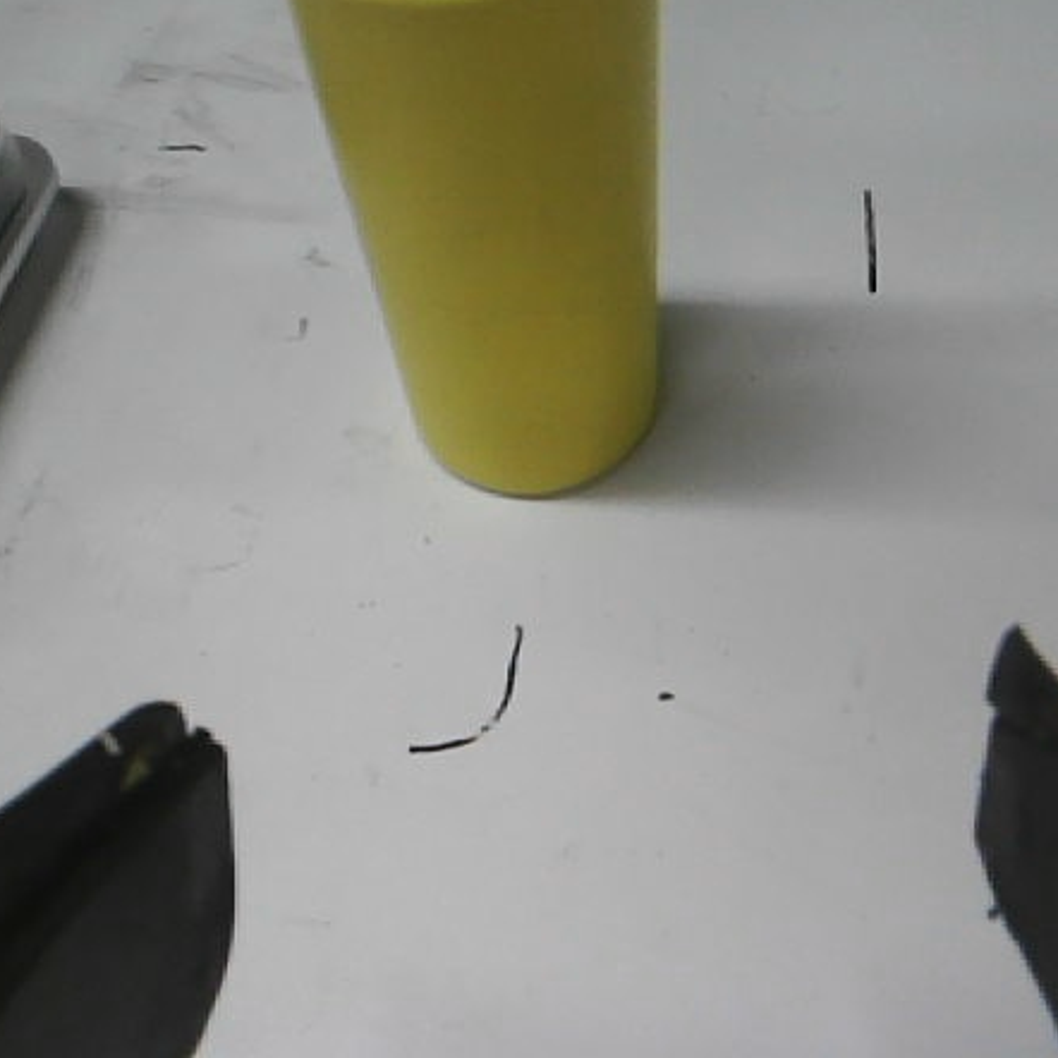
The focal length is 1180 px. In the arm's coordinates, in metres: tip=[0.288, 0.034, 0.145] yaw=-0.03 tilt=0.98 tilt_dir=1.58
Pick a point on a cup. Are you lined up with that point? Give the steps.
Cup: pixel (479, 41)
Spot straight below the gripper: (647, 1030)
Gap right in the picture ~ -0.014 m
Gap up in the picture ~ 0.113 m
Picture right, in the arm's axes = (cos(yaw), sin(yaw)) = (cos(-0.03), sin(-0.03)) = (1.000, -0.030)
Picture up, in the arm's axes = (-sin(yaw), cos(yaw)) = (0.030, 1.000)
Move = gap right * picture right + gap up * picture up = -0.014 * (1.000, -0.030) + 0.113 * (0.030, 1.000) = (-0.011, 0.113) m
Target = tip + move = (0.288, 0.034) + (-0.011, 0.113) = (0.277, 0.147) m
Length of the move = sqrt((-0.011)**2 + 0.113**2) = 0.114 m
Lined up (within 0.02 m)? 0.114 >= 0.02, so no
